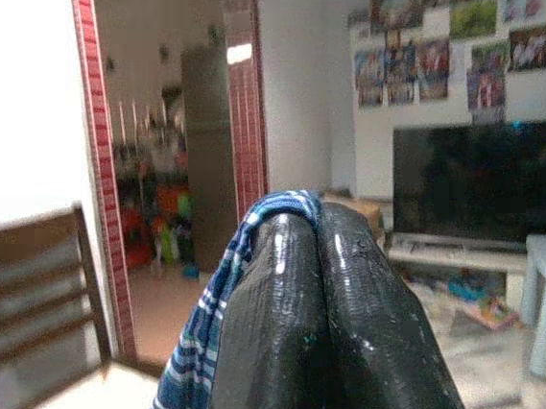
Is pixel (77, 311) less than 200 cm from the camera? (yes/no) Yes
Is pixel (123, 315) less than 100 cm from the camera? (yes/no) No
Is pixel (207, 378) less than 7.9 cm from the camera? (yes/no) No
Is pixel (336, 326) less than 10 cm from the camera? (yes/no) Yes
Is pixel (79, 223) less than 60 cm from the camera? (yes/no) No
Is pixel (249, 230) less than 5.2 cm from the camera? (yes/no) No
